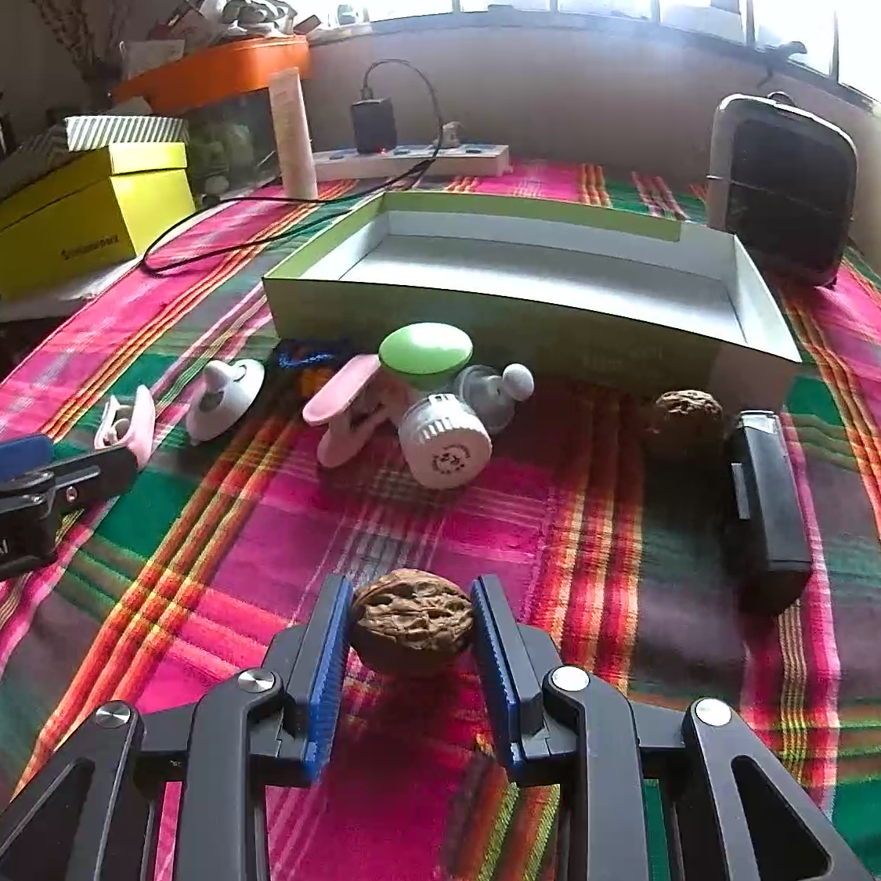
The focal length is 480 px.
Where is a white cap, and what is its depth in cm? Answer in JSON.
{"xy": [446, 445], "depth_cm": 14.6}
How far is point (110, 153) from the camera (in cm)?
32.7
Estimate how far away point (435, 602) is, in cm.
10.6
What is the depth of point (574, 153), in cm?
52.8
